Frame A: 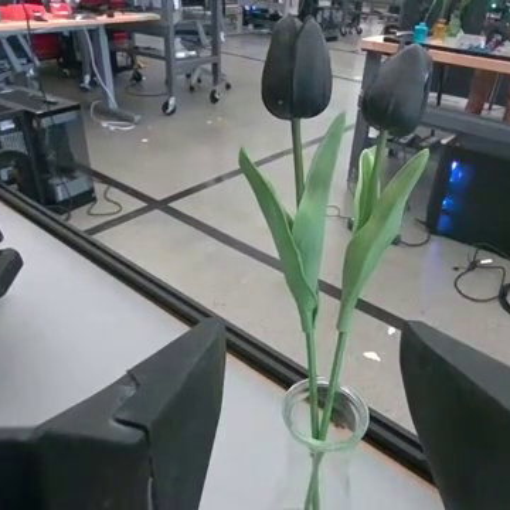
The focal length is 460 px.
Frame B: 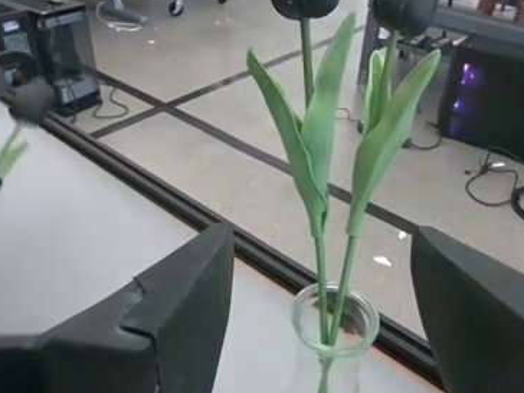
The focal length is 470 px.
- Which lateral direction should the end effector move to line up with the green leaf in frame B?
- Right.
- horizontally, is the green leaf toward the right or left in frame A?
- Right.
